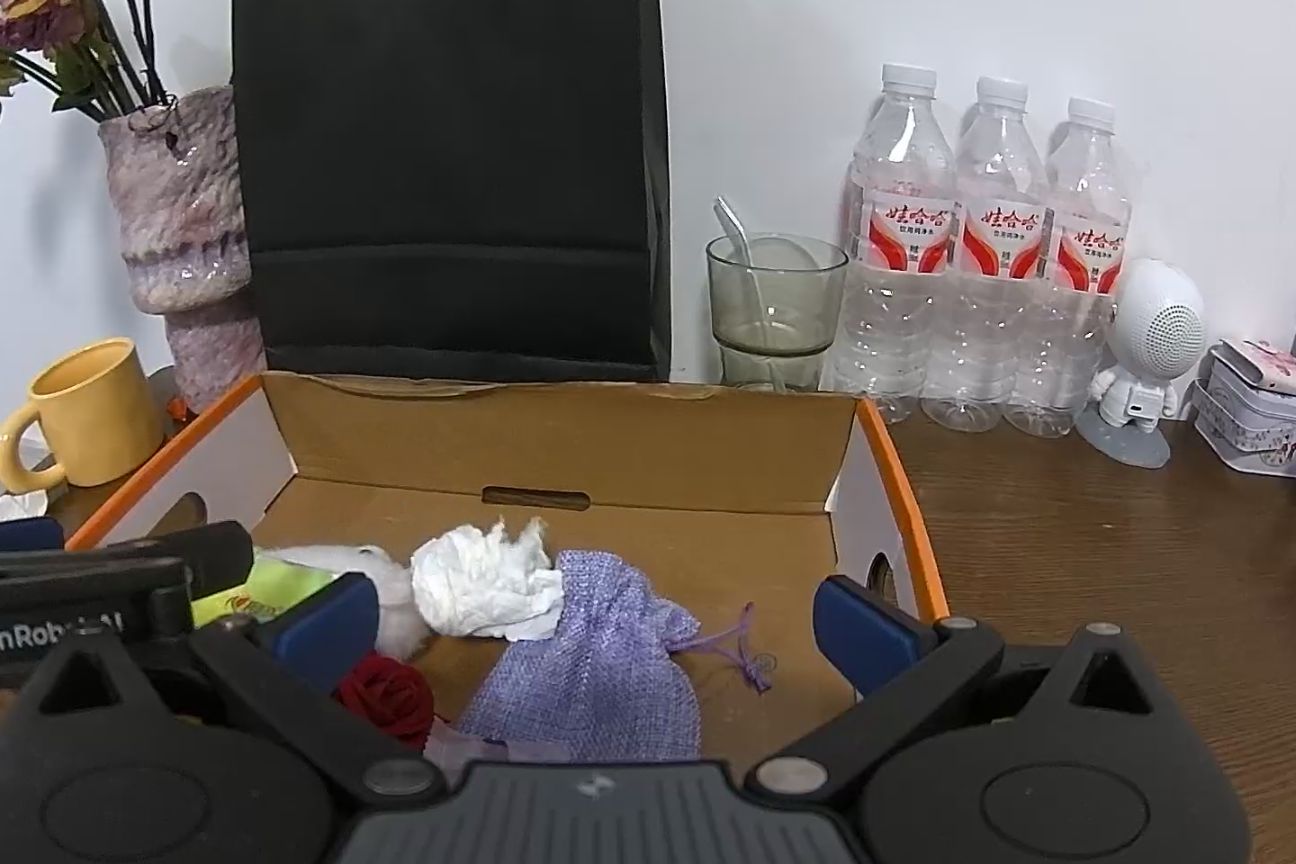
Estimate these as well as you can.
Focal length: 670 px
Prompt: For the white tissue wad, is its width over 0.03 m? (yes/no)
Response: yes

Prompt: ok so the lilac drawstring pouch and the cardboard box, which one is further away from the camera in this shot
Response: The farther one is the cardboard box.

